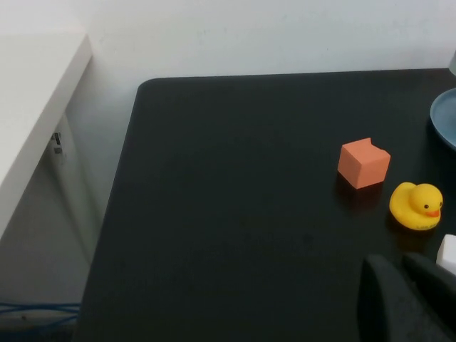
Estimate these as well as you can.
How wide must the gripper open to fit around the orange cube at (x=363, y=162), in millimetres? 61 millimetres
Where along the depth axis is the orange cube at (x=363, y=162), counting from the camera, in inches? 18.6 inches
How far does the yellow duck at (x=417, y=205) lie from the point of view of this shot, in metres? 0.433 metres
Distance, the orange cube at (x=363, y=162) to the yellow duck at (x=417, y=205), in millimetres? 71 millimetres
